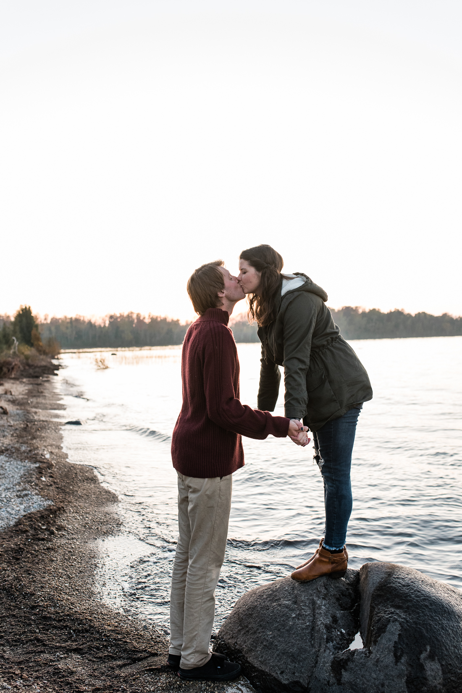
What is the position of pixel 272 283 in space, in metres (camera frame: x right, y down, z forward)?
(0.27, -0.41, 3.09)

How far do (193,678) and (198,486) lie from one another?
1.24 m

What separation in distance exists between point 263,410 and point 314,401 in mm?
622

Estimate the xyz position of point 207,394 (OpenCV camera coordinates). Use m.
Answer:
(-0.13, 0.27, 2.69)

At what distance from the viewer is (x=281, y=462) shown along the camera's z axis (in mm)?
11562

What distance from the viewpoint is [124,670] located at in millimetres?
3115

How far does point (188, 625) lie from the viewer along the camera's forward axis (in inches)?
114

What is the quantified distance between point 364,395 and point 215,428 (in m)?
1.10

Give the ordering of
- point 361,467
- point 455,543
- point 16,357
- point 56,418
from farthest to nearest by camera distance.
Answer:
point 16,357 > point 56,418 > point 361,467 > point 455,543

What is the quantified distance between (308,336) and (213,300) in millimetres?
647

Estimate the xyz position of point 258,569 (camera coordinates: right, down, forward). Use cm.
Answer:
(31, 249, 532)

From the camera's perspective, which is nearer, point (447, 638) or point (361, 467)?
point (447, 638)

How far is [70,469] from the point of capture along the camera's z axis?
9.05 m

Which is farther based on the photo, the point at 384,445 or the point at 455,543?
the point at 384,445

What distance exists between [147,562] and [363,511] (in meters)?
3.99

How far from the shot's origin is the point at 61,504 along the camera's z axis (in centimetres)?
674

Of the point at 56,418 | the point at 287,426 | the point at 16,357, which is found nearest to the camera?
the point at 287,426

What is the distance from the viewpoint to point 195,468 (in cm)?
278

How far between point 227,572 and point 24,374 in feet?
112

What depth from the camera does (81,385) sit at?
34.3 meters

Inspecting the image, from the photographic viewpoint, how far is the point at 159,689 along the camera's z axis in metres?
2.88

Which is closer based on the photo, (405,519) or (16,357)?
(405,519)

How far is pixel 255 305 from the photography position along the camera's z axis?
321cm
